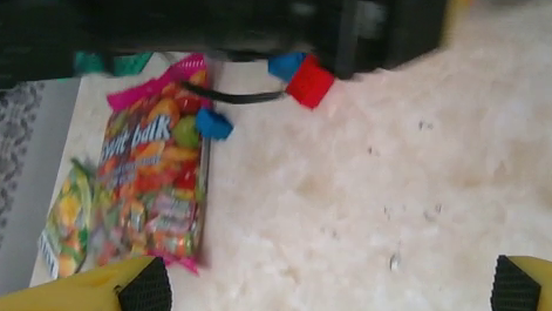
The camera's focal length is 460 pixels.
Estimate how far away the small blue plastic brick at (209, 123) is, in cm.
50.8
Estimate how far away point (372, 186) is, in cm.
40.5
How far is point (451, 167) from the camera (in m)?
0.37
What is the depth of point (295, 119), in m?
0.48
